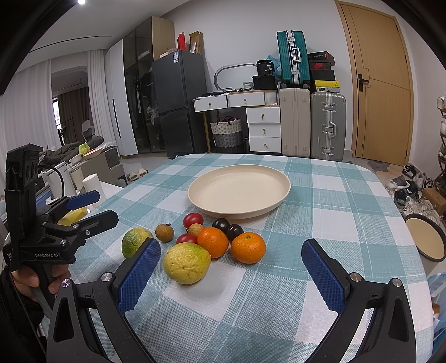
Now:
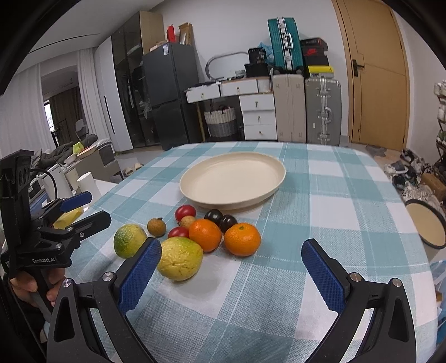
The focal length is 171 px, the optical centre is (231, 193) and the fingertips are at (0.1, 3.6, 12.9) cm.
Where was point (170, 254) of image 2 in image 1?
[180, 258]
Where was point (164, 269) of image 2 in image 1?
[173, 272]
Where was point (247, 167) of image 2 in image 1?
[254, 179]
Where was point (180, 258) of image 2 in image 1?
[190, 262]
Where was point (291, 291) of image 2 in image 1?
[293, 297]
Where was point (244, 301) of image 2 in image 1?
[249, 306]
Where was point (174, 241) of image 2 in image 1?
[184, 246]
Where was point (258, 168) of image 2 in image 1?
[264, 181]
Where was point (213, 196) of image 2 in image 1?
[220, 206]
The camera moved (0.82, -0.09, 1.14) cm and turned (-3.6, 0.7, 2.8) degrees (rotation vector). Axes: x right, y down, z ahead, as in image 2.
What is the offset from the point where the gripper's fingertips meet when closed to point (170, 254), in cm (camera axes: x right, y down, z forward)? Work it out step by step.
Match in image 1: (180, 258)
Lens distortion: too large to triangulate
Depth by eye ≈ 14.6 cm
Right of the camera ≈ -5.7 cm
Down from the camera ≈ 5.7 cm
From the fingertips = (right, down, depth) - fingertips = (-5.7, 5.7, 14.6) - (0.1, 3.6, 12.9) = (-5.8, 2.1, 1.7) cm
Between the fingers? no
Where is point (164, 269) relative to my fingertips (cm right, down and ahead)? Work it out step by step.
Match in image 1: (173, 272)
Lens distortion: too large to triangulate
Depth by eye ≈ 14.1 cm
Right of the camera ≈ -6.3 cm
Down from the camera ≈ 7.1 cm
From the fingertips = (right, down, depth) - fingertips = (-6.3, 7.1, 14.1) - (0.1, 3.6, 12.9) = (-6.4, 3.5, 1.2) cm
Between the fingers? no
